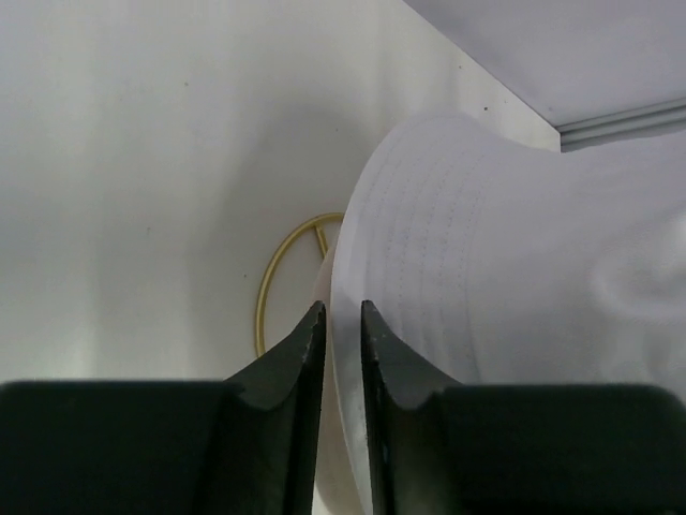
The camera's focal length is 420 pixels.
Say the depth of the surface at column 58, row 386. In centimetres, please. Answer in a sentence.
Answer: From the viewpoint of this photo, the surface at column 58, row 386 is 3.5 cm away.
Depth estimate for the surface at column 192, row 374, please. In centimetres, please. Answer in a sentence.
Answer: The range from the camera to the surface at column 192, row 374 is 21.2 cm.
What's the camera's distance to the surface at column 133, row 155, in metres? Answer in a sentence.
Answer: The surface at column 133, row 155 has a depth from the camera of 0.193 m.
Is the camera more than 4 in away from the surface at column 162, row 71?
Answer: yes
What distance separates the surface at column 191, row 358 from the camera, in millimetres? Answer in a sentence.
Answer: Relative to the camera, the surface at column 191, row 358 sits at a depth of 212 mm.
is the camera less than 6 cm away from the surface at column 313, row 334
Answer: no
